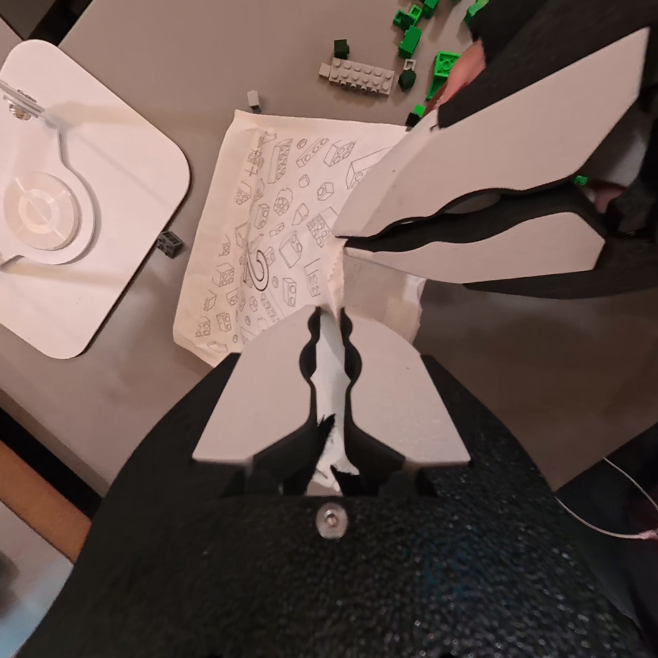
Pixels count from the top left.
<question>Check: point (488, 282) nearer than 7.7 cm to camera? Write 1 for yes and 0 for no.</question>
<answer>0</answer>
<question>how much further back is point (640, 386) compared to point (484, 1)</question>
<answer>Something like 5 cm.</answer>
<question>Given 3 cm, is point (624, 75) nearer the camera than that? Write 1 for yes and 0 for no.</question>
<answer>0</answer>
